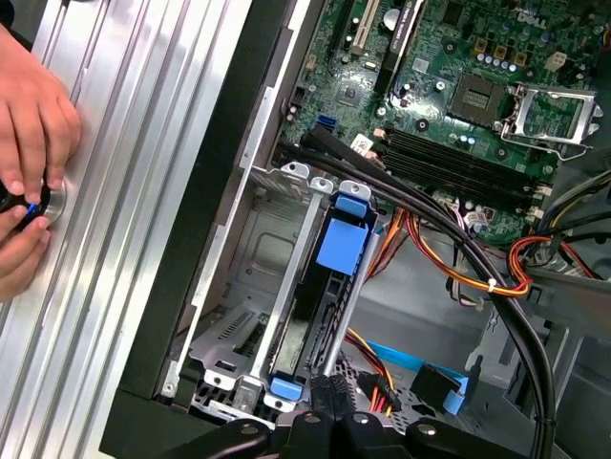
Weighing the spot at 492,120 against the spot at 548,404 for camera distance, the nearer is the spot at 548,404.
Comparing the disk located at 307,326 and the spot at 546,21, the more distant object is the spot at 546,21.
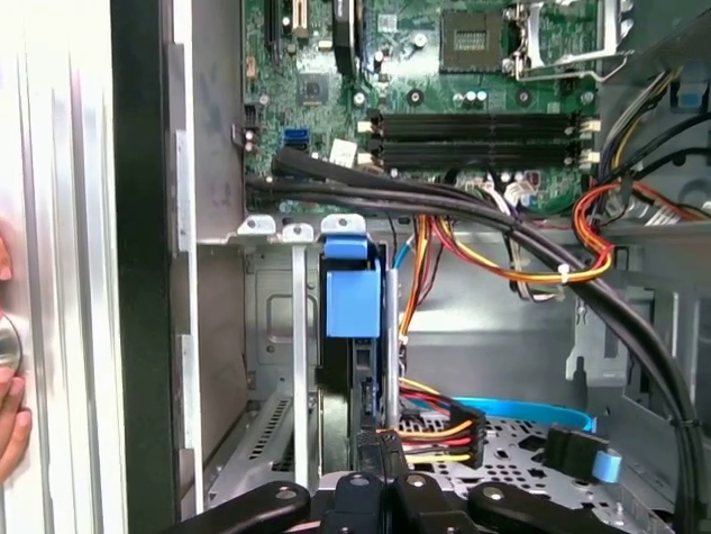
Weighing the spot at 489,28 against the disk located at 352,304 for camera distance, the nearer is the disk located at 352,304.
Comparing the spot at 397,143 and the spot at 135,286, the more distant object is the spot at 397,143.
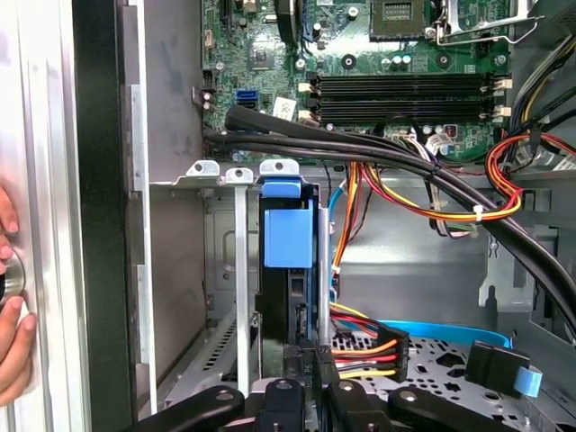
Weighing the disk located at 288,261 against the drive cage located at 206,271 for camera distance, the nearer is the disk.
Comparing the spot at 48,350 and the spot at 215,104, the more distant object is the spot at 48,350.
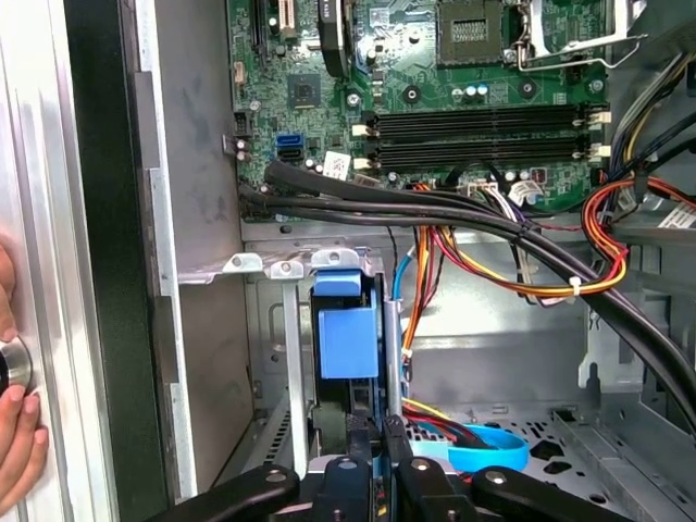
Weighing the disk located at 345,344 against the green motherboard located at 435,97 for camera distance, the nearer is the disk.
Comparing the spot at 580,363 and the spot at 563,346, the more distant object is the spot at 563,346.
